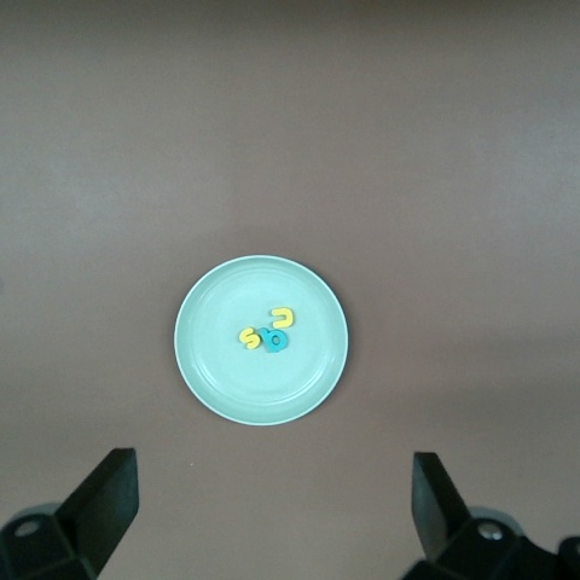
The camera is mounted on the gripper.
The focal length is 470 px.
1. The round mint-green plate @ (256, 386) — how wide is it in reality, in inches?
roughly 8 in
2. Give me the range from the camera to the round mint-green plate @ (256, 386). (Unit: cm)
It's about 56 cm away.
